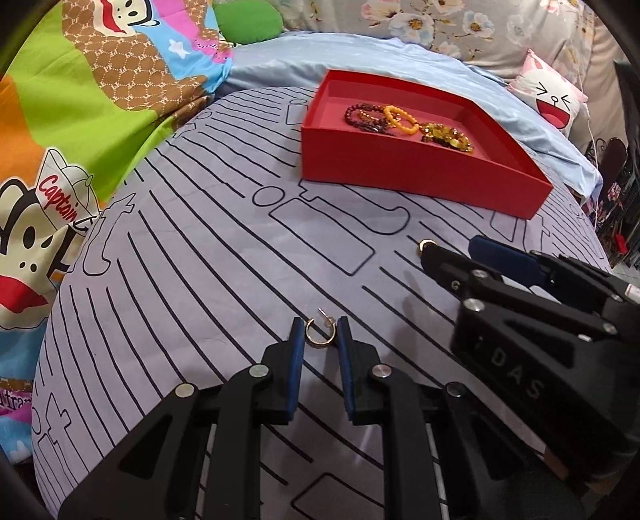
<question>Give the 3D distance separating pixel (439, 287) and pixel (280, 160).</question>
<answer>17.4 centimeters.</answer>
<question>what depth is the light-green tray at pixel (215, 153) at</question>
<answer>Not in frame.</answer>
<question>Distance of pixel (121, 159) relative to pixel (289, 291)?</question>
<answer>30.2 centimeters.</answer>
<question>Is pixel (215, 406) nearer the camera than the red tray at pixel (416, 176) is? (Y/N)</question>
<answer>Y.</answer>
